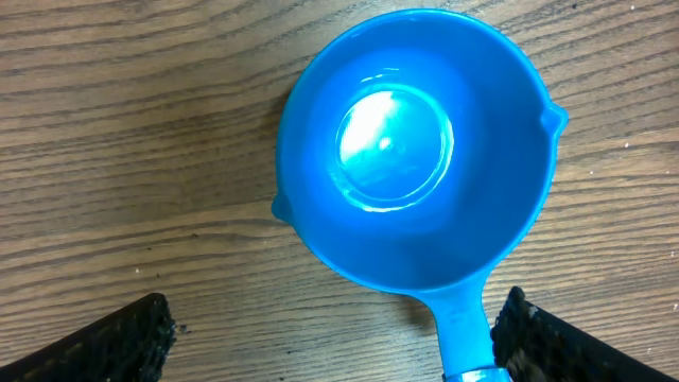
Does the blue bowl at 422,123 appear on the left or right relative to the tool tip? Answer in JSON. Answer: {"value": "right"}
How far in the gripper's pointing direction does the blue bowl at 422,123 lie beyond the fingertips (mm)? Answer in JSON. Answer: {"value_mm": 69}
